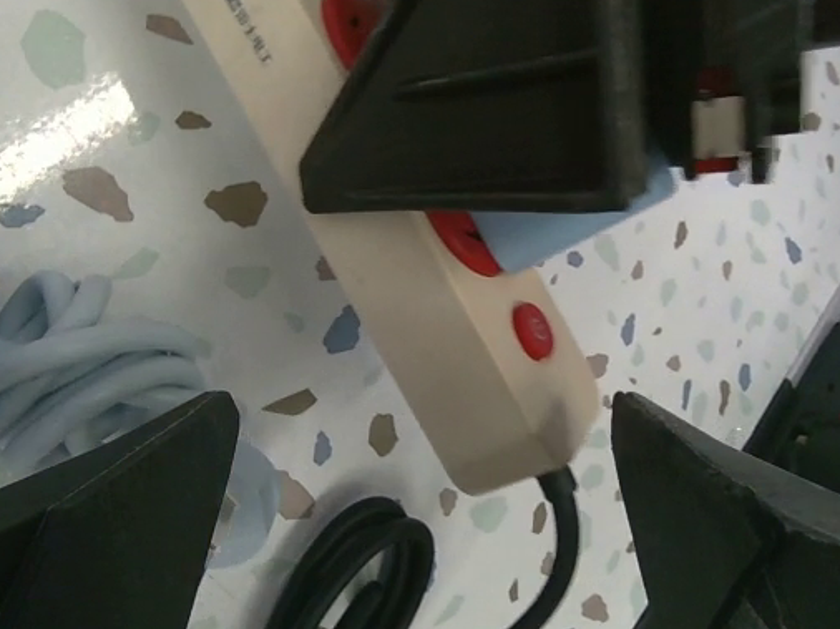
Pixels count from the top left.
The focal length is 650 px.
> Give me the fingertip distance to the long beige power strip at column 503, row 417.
Around 0.019 meters, I'd say.
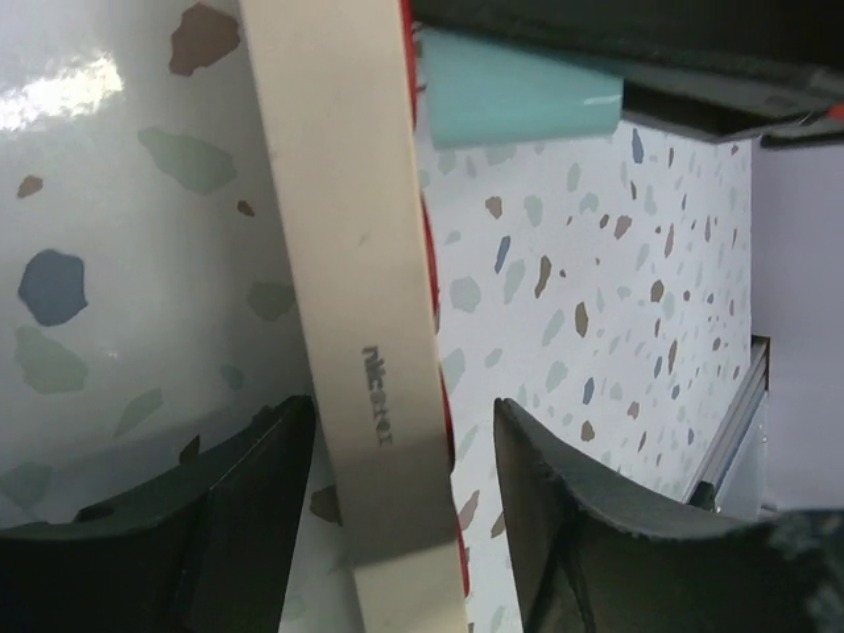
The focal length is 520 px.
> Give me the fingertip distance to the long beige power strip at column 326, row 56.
Around 0.092 meters, I'd say.
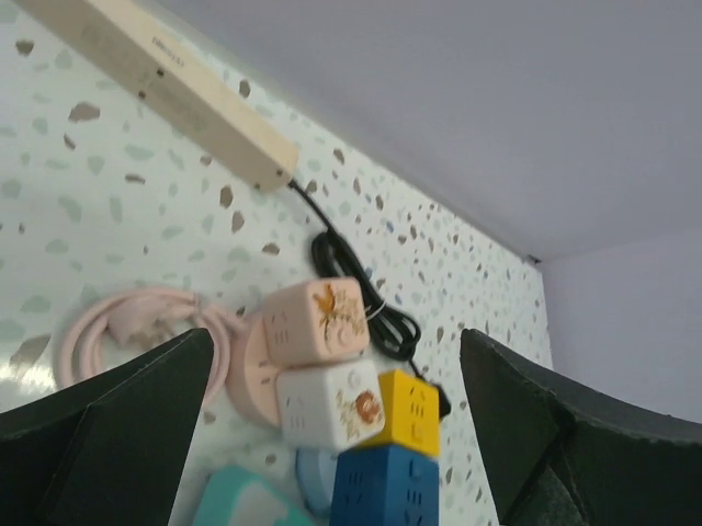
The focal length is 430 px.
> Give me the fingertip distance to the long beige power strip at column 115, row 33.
Around 0.274 meters, I'd say.
